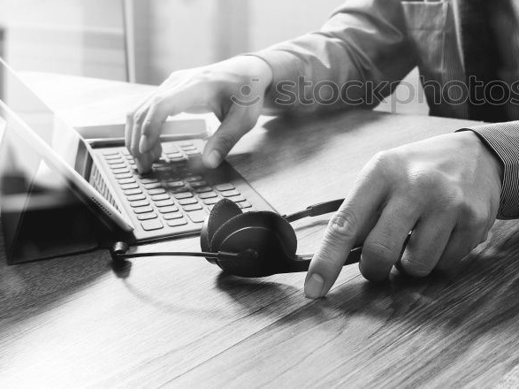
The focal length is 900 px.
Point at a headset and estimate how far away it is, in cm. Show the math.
Position in the image: (248, 241)
Edges: (109, 250), (362, 247)
Apparent size = √((362 - 109)² + (250 - 247)²) = 253 px
Actual size ≈ 18.2 cm
Depth = focal length × actual size / apparent size = 900 × 18.2 / 253 = 64.7 cm
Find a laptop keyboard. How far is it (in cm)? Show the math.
Position in the image: (172, 188)
Edges: (112, 174), (261, 202)
Apparent size = √((261 - 112)² + (202 - 174)²) = 152 px
Actual size ≈ 14.0 cm
Depth = focal length × actual size / apparent size = 900 × 14.0 / 152 = 82.9 cm
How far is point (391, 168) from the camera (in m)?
0.665
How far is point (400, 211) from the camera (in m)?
0.648
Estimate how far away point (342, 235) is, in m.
0.638
